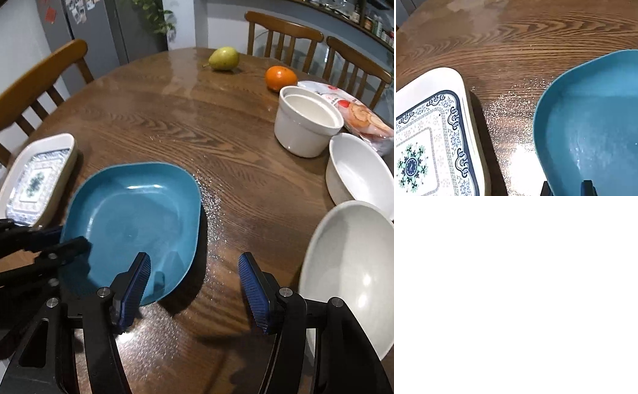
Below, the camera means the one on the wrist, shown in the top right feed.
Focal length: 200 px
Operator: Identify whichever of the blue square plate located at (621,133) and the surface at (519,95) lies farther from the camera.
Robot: surface at (519,95)
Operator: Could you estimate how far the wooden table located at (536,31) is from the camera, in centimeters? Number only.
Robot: 21.3
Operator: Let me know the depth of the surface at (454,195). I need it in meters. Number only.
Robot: 0.128
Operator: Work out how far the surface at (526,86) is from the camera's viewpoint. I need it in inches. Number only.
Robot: 6.8
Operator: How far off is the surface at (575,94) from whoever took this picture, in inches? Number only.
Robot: 5.6
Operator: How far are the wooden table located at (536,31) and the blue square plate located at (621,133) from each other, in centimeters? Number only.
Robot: 14.2
